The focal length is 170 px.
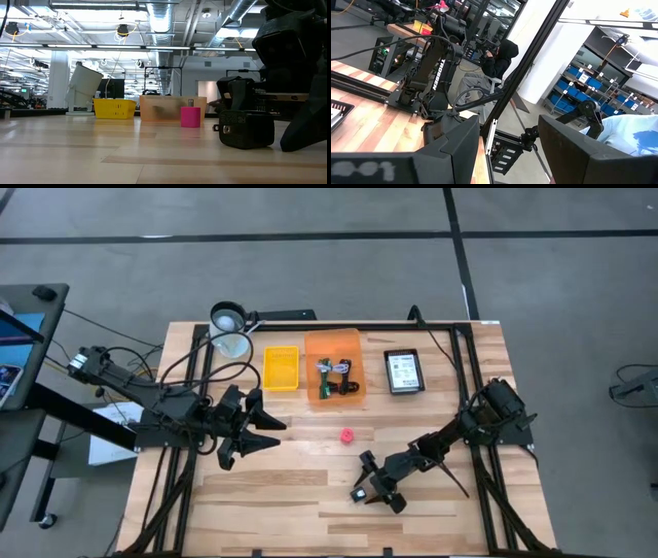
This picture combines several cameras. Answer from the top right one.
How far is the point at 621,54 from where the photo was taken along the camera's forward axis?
4846 millimetres

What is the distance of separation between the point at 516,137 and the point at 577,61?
4952mm

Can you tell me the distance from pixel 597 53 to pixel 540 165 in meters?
4.029

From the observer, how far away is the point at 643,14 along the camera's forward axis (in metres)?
2.266

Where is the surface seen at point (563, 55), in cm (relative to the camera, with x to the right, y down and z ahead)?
(168.0, -95.5, 407.2)

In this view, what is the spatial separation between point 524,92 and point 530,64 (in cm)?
394.9

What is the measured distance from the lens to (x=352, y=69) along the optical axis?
0.719 m

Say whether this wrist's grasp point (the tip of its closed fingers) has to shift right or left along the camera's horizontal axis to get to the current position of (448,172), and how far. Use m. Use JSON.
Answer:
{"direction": "left", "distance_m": 0.026}

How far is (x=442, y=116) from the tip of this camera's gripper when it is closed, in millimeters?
357

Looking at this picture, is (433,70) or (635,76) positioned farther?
(635,76)

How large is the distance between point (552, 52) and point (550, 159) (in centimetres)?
433.1

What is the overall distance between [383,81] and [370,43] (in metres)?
3.000

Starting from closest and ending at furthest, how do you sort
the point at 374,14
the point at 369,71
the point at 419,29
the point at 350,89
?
the point at 350,89 → the point at 419,29 → the point at 369,71 → the point at 374,14

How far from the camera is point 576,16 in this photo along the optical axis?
3541 millimetres

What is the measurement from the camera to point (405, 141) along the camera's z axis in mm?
533

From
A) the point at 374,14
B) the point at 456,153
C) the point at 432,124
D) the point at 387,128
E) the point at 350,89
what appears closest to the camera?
the point at 456,153

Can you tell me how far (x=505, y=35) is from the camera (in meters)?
4.550

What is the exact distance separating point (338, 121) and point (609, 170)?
1.953 feet

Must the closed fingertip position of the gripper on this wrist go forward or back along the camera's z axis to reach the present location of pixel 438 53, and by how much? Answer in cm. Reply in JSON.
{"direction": "forward", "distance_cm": 41.3}

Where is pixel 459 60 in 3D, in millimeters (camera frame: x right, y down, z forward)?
(-103, -95, 474)

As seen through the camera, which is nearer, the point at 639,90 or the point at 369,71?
the point at 369,71

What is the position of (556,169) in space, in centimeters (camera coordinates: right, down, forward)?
(3.0, 3.8, 8.2)

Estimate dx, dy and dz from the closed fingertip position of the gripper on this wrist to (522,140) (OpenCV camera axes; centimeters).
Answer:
(13.0, 22.7, 75.6)

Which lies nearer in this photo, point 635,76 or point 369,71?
point 369,71

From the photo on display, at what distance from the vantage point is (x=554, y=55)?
4.077 meters

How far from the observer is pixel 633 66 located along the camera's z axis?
481.6cm

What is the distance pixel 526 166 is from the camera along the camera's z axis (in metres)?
2.234
